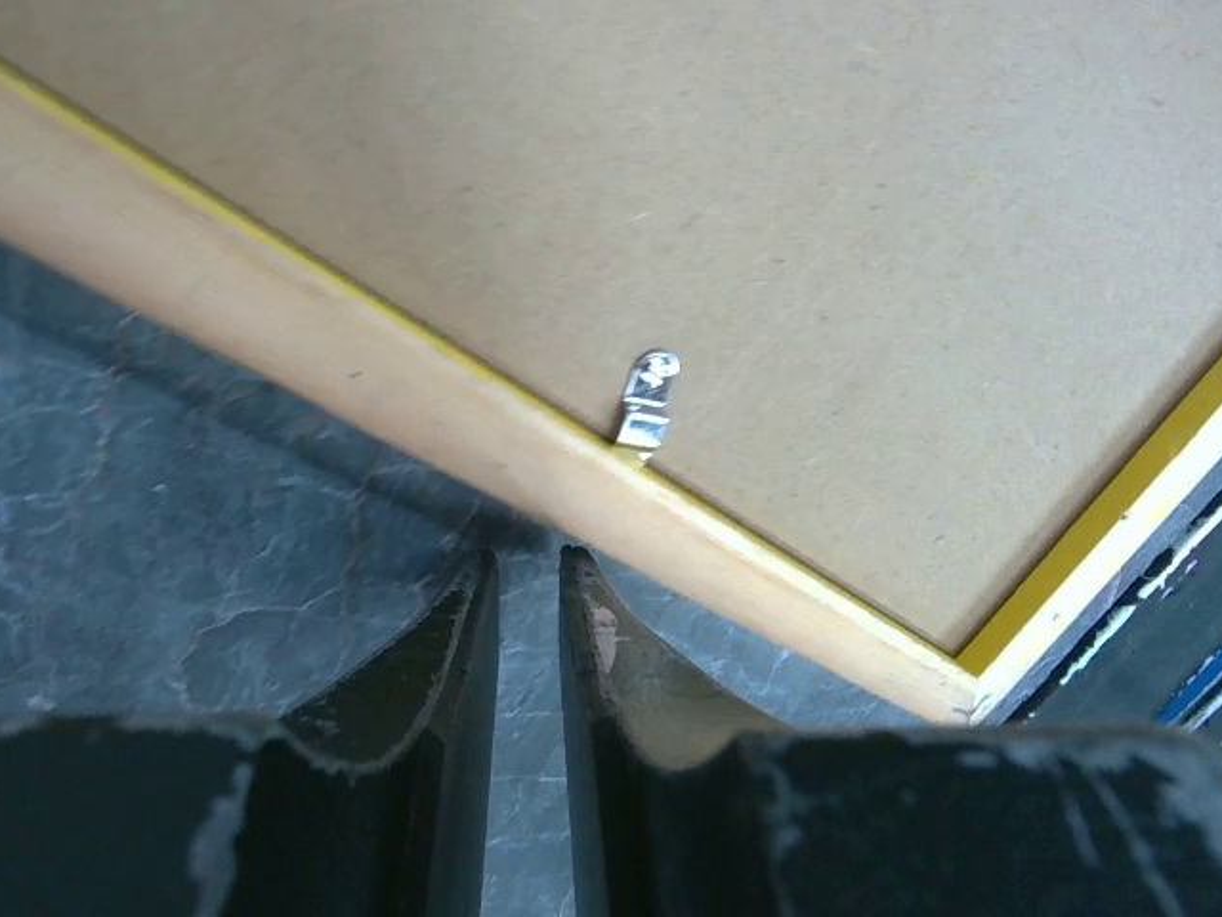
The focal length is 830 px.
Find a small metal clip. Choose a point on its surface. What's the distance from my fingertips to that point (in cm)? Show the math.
Where the fingertips would meet: pixel (524, 564), depth ≈ 14.9 cm
Small metal clip: pixel (644, 425), depth ≈ 13.6 cm
Ahead = object depth − fingertip depth = 13.6 − 14.9 = -1.3 cm
Right of the fingertips ≈ 2.0 cm
Down from the fingertips ≈ -2.4 cm
Distance = √(ahead² + right² + down²) = √((-1.3)² + 2.0² + (-2.4)²) = 3.4 cm
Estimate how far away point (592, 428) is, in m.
0.134
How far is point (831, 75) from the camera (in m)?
0.121
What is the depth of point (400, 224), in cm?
11.0
